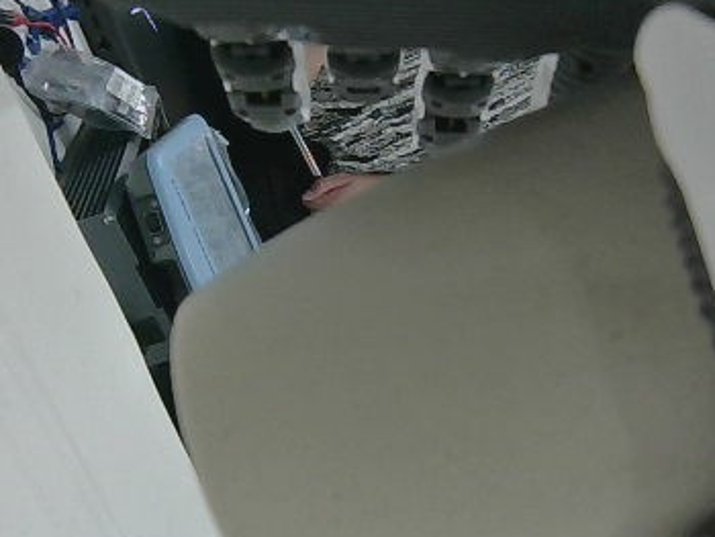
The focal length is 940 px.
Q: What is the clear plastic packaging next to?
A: A light blue object
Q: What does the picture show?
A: A close-up view past a large beige-grey surface, with a light blue object, a hand and black-and-white patterned fabric behind it.
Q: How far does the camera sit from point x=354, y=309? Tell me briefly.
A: 4.6 inches from the camera.
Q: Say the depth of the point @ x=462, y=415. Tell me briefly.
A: Depth: 4.3 inches.
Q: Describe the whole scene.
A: A large, smooth beige-grey surface fills much of the view, with a white surface along the left edge. Behind them are a light blue object, clear plastic packaging, dark ridged equipment and some coloured wires. Near the top, part of a person's hand is visible by black-and-white patterned fabric, with dark mechanical-looking parts in front.
